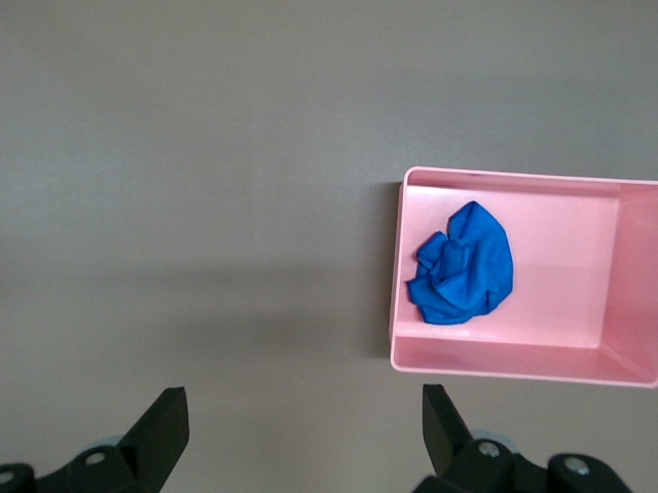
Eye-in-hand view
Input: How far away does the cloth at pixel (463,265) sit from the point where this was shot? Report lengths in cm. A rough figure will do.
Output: The camera is 53 centimetres from the cloth at pixel (463,265).
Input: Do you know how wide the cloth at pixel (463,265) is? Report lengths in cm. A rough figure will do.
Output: Close to 16 centimetres.
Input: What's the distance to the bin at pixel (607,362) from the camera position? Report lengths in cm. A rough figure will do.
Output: Somewhere near 53 centimetres.
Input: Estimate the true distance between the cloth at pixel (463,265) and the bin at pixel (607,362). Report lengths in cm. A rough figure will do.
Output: approx 24 centimetres
